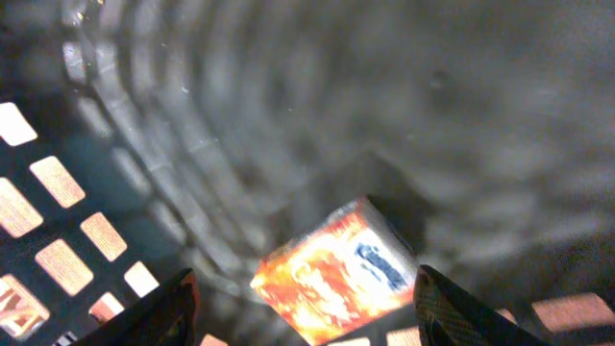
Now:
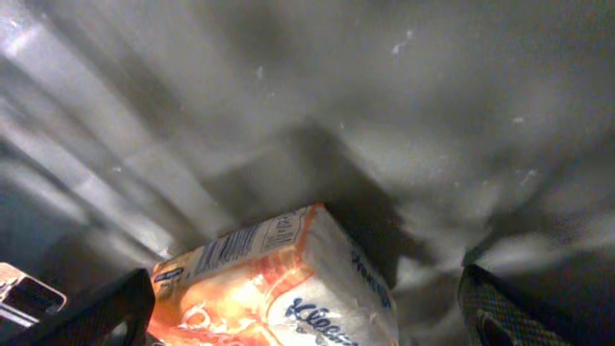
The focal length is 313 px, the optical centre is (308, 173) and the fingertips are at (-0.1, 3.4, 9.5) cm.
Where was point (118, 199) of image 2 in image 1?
[212, 229]
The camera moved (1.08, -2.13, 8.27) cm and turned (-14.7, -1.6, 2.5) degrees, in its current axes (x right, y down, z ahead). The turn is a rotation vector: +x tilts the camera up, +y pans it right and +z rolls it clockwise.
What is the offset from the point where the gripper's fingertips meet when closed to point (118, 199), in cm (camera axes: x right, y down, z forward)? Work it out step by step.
Match in image 1: (212, 229)
Lens distortion: small
With the camera's turn undone = (212, 229) rotated by (14.7, 1.6, -2.5) degrees = (224, 152)
Shift in x = 224 - 118 = 106 px
Pixels from centre = 224 - 308 = -84 px
Depth = (focal length · move right - pixels from centre · move ahead) / shift = (313 · 1.08 - (-84) · 8.27) / 106 = (338.04 - (-694.68)) / 106 = 1032.72 / 106 = 9.7 cm
Right of the camera = (x - centre x) · depth / focal length = (118 - 308) · 9.7 / 313 = -5.9 cm
Down from the camera = (y - centre y) · depth / focal length = (199 - 173) · 9.7 / 313 = 0.8 cm
Offset = (right, down, depth) - fingertips = (-5.9, 0.8, 9.7) - (-0.1, 3.4, 9.5) = (-5.8, -2.6, 0.2) cm
Between the fingers? no
